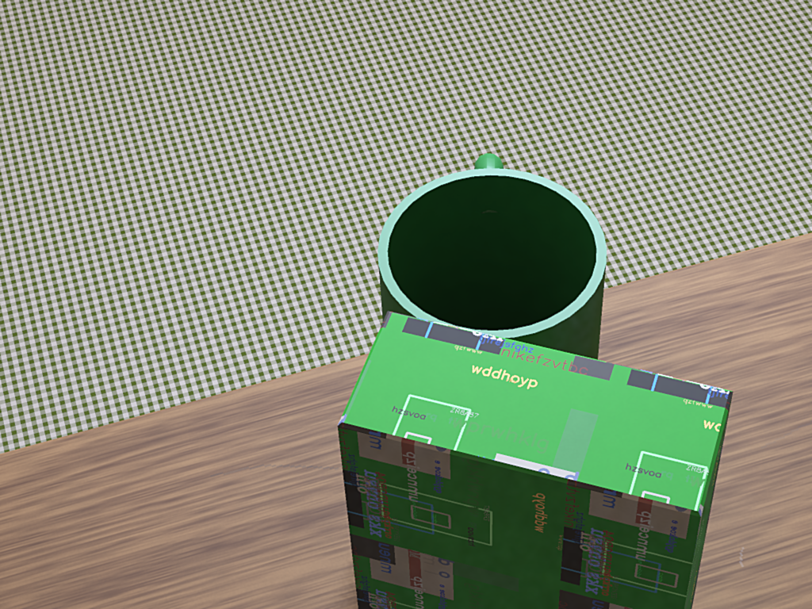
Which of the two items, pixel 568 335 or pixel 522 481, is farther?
pixel 568 335

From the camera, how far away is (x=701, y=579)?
54.8 centimetres

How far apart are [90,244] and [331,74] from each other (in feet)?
1.043

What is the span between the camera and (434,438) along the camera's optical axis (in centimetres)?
37.9

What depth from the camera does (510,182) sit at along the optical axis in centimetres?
52.6

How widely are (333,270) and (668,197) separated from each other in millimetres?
327

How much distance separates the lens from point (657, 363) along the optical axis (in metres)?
0.606

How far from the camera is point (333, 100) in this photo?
66.54 inches

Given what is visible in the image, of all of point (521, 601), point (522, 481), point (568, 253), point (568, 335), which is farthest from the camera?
point (568, 253)

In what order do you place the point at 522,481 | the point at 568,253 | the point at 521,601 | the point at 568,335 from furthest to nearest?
the point at 568,253, the point at 568,335, the point at 521,601, the point at 522,481

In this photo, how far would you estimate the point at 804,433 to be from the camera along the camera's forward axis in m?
0.584

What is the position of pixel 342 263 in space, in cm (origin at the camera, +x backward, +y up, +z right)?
(-154.7, 3.8, -5.9)

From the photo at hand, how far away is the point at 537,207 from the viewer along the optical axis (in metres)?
0.530

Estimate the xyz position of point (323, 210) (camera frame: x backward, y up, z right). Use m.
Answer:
(-1.592, 0.090, -0.078)

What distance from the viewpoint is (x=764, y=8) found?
1.758 meters

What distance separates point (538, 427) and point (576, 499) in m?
0.019

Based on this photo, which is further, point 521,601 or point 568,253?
point 568,253

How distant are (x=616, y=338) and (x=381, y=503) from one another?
230mm

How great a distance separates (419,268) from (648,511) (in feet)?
0.627

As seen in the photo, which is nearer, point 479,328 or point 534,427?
point 534,427

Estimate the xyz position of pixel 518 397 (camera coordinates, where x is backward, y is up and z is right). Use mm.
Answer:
(-386, -22, 26)

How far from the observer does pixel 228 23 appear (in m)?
1.773

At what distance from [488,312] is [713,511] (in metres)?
0.102
